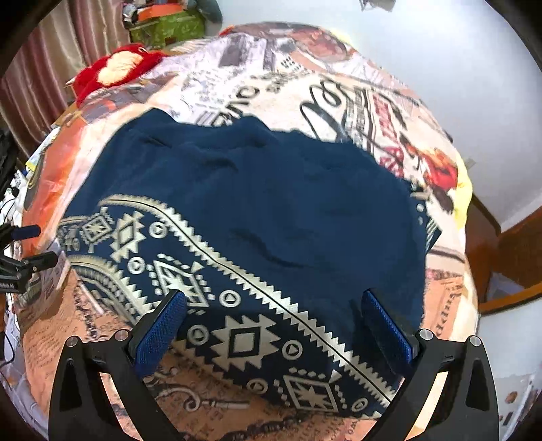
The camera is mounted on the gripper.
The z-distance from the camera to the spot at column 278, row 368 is 102 mm.
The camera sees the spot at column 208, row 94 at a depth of 300 mm.
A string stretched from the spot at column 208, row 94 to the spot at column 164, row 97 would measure 95 mm.
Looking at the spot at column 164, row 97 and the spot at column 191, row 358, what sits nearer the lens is the spot at column 191, row 358.
